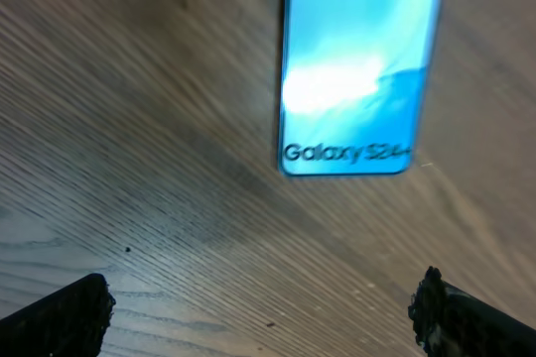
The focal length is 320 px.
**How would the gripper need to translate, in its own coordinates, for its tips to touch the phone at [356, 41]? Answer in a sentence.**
The fingertips need to go 1.7 inches right, 2.5 inches up and 3.8 inches forward.

